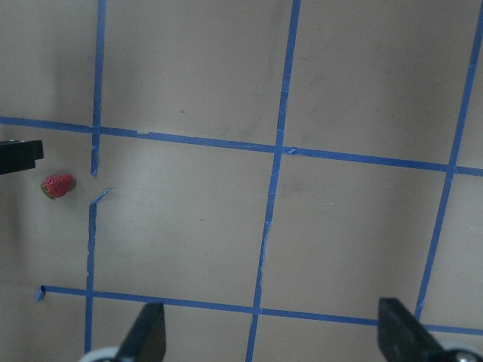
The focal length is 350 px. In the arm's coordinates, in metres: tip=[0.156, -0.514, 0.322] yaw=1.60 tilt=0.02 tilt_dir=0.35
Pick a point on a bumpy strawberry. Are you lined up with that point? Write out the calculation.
Bumpy strawberry: at (56, 185)
Going straight down, the gripper lands at: (252, 195)
Error right in the image ~ -0.255 m
Error up in the image ~ 0.025 m
Image right, in the arm's axes = (cos(yaw), sin(yaw)) = (cos(1.60), sin(1.60)) = (-0.029, 1.000)
Image up, in the arm's axes = (-sin(yaw), cos(yaw)) = (-1.000, -0.029)
Move = error right * image right + error up * image up = -0.255 * (-0.029, 1.000) + 0.025 * (-1.000, -0.029) = (-0.018, -0.256) m
New position = tip + move = (0.156, -0.514) + (-0.018, -0.256) = (0.138, -0.770) m
Distance to move = sqrt((-0.018)**2 + (-0.256)**2) = 0.257 m
Lined up (within 0.02 m)? 0.257 >= 0.02, so no
